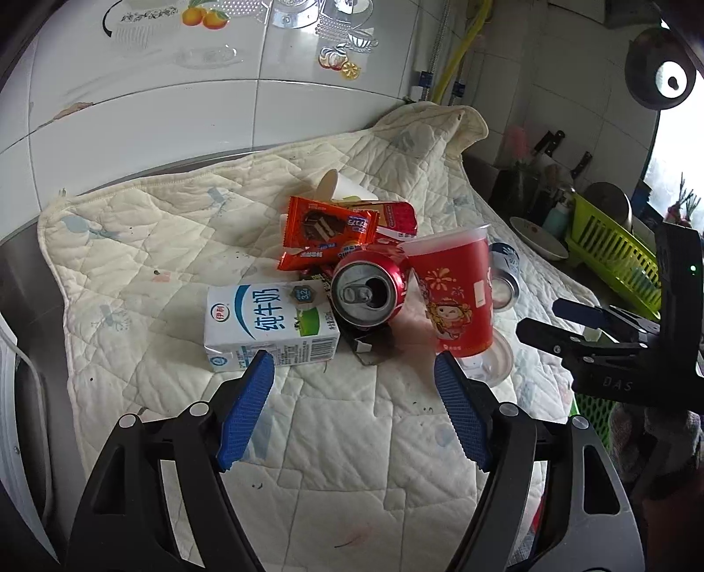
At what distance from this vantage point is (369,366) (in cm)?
23.8

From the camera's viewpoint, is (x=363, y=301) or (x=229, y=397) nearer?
(x=229, y=397)

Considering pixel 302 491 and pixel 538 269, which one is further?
pixel 538 269

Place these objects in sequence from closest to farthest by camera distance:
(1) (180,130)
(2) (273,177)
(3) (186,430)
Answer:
(3) (186,430) → (1) (180,130) → (2) (273,177)

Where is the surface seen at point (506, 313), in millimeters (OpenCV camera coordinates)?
(212, 41, 336)

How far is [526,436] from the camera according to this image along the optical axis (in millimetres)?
57

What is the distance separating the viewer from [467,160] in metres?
0.717

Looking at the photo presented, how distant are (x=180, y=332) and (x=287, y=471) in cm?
16.2

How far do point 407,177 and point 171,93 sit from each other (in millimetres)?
400

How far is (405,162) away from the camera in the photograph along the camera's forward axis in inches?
17.79

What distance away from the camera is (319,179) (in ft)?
1.398

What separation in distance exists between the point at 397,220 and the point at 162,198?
0.303 m

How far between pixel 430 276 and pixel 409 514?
19.2 centimetres

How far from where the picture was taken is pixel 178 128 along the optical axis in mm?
247

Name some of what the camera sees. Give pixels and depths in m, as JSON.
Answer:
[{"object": "milk carton", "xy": [271, 323], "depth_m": 0.204}]

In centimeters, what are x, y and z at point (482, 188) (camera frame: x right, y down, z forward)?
(38.8, -28.8, 71.9)

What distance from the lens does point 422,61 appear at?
44.4cm

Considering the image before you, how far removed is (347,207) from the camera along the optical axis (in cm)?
33.8
